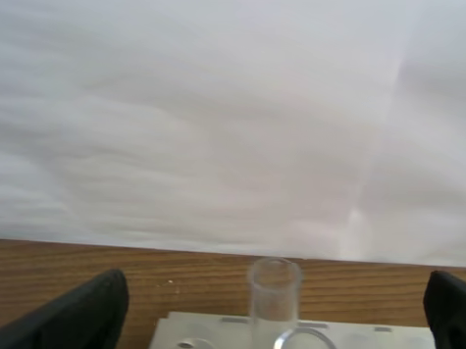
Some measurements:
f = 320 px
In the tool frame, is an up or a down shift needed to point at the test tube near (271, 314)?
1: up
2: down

2

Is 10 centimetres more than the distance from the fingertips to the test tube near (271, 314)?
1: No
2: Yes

2

